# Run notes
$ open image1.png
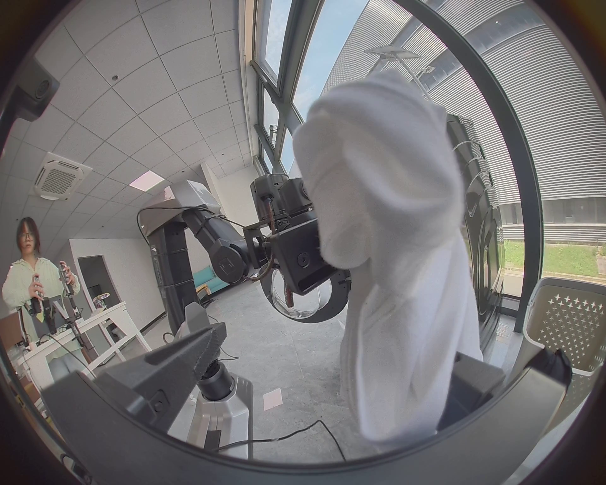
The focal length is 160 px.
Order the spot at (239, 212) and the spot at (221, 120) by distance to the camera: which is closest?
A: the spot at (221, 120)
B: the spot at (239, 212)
A
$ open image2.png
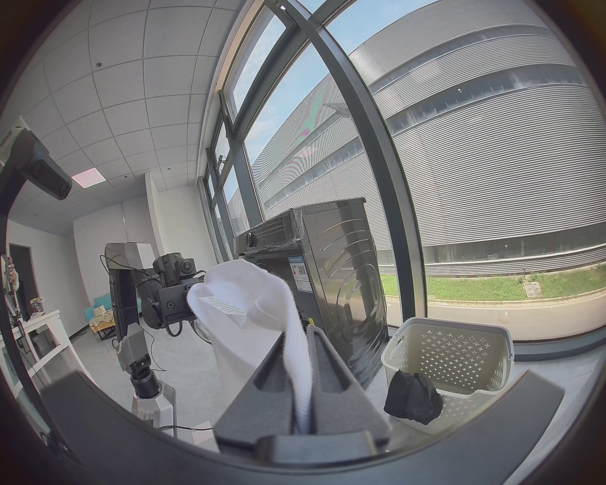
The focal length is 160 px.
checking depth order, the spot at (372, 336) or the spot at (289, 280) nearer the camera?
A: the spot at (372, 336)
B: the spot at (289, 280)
B
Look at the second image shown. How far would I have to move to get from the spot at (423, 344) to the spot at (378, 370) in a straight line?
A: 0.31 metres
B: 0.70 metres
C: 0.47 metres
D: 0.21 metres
A
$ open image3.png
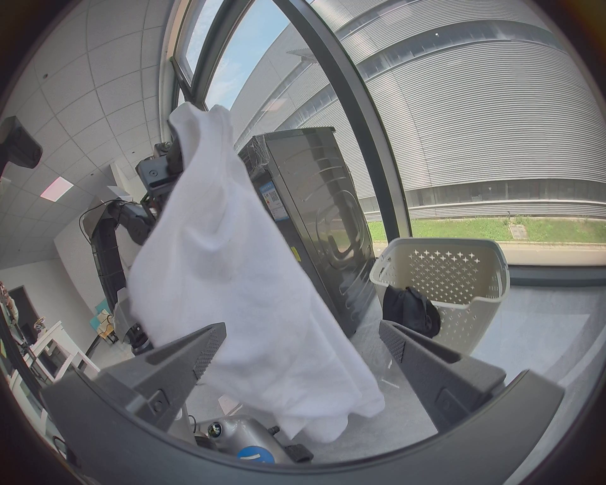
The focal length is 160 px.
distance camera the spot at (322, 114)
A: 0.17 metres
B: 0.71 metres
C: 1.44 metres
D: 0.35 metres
B
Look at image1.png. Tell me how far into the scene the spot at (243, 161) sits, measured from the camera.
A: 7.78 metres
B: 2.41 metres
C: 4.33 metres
C
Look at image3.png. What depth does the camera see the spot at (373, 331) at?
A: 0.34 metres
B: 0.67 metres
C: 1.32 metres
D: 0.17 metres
B
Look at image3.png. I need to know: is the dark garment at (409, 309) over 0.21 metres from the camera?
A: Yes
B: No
A
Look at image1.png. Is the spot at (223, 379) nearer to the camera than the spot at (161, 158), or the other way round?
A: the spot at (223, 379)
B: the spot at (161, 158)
A
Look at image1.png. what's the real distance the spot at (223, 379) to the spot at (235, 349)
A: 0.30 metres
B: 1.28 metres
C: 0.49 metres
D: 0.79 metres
B
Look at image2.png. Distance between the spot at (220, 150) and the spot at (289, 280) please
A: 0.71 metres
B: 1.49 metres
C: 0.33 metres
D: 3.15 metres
D
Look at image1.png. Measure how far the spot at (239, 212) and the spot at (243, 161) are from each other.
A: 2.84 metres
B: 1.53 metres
B
